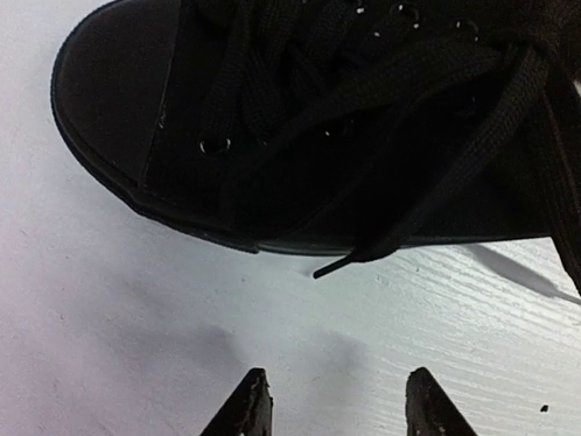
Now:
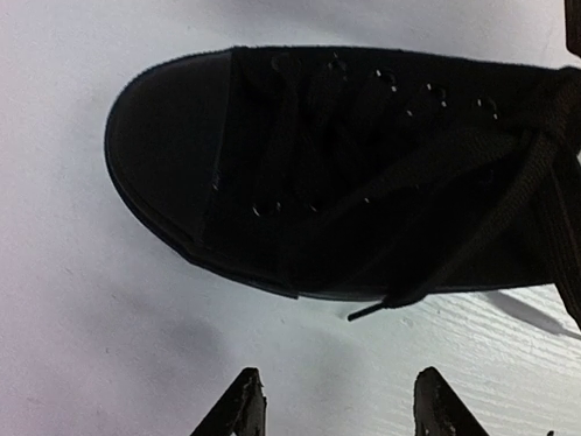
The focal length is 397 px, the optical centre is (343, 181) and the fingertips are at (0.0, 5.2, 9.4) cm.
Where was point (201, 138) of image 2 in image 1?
[147, 72]
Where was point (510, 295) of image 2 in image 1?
[498, 252]
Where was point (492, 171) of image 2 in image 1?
[474, 100]
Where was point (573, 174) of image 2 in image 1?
[569, 102]
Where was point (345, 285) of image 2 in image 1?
[304, 232]
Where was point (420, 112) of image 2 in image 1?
[389, 33]
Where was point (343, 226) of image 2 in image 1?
[301, 162]
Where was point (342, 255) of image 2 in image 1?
[300, 196]
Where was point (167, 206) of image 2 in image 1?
[111, 150]
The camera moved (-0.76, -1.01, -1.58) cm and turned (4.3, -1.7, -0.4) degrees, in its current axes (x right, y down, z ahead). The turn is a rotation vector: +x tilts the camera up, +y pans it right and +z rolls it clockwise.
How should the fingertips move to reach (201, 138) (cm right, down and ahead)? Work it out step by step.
Same point in image 1: (147, 72)
Lens distortion: too large to triangulate
Depth by eye ~ 12.3 cm
Right of the camera ~ -4.6 cm
Down from the camera ~ -1.4 cm
From the fingertips = (right, down, depth) - fingertips = (-4.6, -1.4, 12.3) - (0.0, 5.2, 9.4) = (-4.6, -6.6, 2.9) cm
If I closed now, would that point be between the fingertips? no
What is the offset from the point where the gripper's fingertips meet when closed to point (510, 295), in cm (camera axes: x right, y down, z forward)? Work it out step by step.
Same point in image 1: (498, 252)
Lens distortion: too large to triangulate
Depth by eye ~ 14.5 cm
Right of the camera ~ 6.7 cm
Down from the camera ~ 4.6 cm
From the fingertips = (right, down, depth) - fingertips = (6.7, 4.6, 14.5) - (0.0, 5.2, 9.4) = (6.7, -0.6, 5.1) cm
If I closed now, would that point be between the fingertips? no
